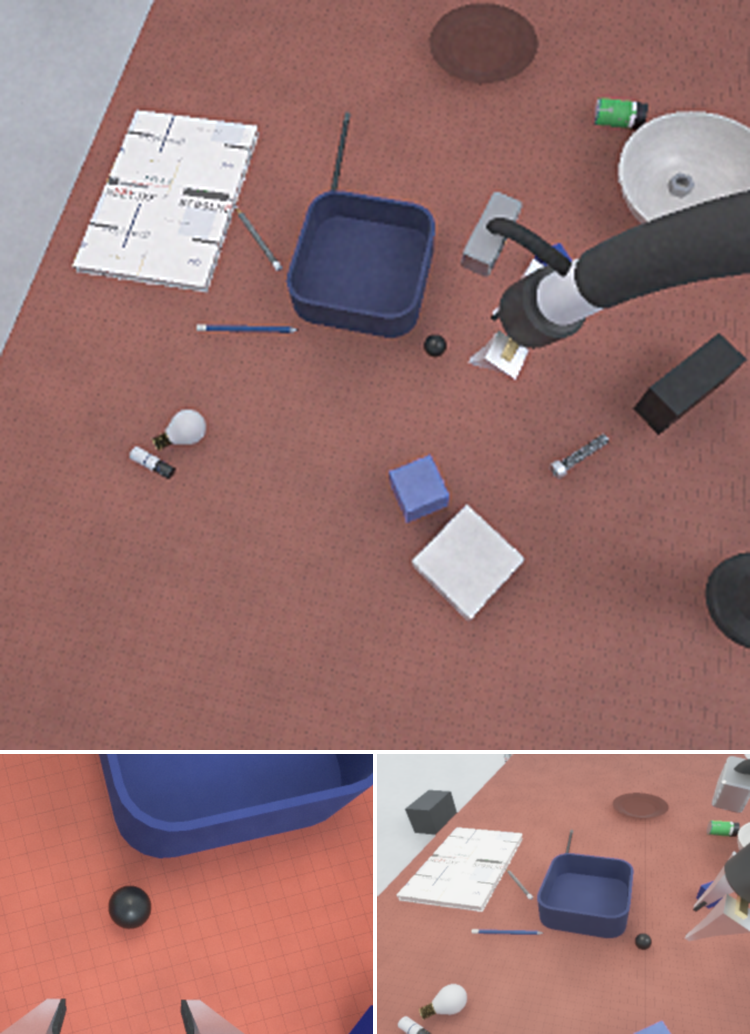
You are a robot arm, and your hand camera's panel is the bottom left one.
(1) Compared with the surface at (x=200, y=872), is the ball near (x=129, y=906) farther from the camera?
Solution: no
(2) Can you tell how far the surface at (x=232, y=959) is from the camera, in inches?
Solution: ~10.4 in
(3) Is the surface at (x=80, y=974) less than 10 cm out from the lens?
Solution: no
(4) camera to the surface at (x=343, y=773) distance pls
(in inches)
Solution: ~11.6 in
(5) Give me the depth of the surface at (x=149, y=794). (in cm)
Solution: ~27.3 cm
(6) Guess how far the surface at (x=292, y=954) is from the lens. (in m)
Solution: ~0.271 m
